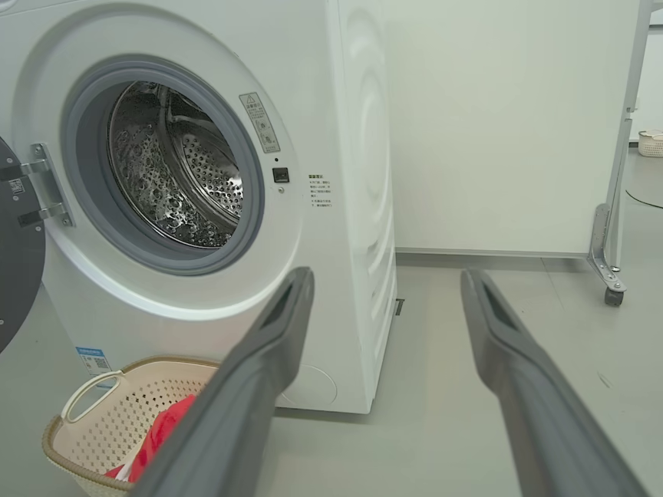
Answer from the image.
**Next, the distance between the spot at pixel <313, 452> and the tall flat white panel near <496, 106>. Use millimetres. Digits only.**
875

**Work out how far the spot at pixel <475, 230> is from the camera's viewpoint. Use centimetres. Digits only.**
107.9

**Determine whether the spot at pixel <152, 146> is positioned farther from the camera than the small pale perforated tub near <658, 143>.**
No

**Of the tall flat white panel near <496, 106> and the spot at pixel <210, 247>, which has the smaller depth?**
spot at pixel <210, 247>

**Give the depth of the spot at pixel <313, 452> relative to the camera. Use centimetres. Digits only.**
63.5

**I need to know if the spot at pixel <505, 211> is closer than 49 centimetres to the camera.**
No

